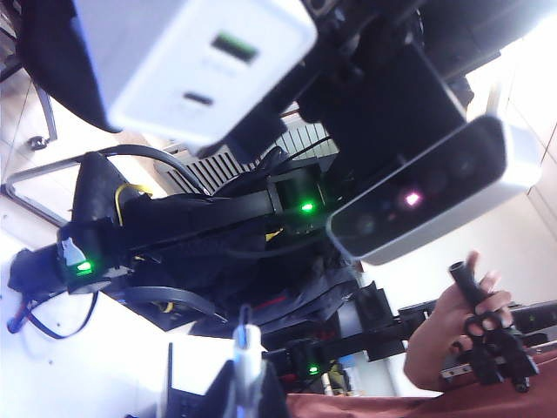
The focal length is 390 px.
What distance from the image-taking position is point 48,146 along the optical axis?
5.270ft

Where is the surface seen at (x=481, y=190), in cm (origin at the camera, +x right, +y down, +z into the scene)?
(5.8, -0.6, 11.8)

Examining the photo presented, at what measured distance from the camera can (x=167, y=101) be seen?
0.080 meters

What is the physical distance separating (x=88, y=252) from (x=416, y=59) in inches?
15.76

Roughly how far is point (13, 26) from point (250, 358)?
1.691 meters

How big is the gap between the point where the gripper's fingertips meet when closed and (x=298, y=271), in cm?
140.4

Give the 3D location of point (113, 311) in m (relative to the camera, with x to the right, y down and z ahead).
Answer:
(-0.269, 0.158, 0.620)

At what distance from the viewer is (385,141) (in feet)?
0.479

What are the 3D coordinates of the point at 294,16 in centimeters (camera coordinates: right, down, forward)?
(0.2, -3.7, 7.6)

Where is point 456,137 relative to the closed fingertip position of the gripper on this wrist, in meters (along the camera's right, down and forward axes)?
(0.062, -0.060, 0.028)

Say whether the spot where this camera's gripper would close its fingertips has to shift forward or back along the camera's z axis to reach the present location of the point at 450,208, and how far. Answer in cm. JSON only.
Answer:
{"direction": "forward", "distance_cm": 2.8}

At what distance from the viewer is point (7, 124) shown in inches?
56.35

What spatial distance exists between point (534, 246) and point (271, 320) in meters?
3.284

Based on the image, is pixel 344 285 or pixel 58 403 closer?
pixel 58 403

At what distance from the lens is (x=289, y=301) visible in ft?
4.874

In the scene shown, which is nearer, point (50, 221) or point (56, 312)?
point (56, 312)

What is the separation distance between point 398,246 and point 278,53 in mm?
81

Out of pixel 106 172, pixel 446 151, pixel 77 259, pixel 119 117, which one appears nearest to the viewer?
pixel 119 117

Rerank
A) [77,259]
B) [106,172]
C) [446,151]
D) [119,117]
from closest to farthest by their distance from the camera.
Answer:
[119,117] → [446,151] → [77,259] → [106,172]

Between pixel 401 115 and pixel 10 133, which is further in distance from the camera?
pixel 10 133

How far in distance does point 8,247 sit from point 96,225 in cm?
12.3

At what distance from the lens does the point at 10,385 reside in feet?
1.384

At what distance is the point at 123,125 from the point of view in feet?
0.273

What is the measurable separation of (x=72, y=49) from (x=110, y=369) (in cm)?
104.5

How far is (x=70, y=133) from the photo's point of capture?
1775mm

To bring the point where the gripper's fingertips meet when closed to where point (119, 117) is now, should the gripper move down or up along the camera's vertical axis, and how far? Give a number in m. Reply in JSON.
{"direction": "up", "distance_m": 0.057}

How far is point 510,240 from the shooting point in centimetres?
384.4
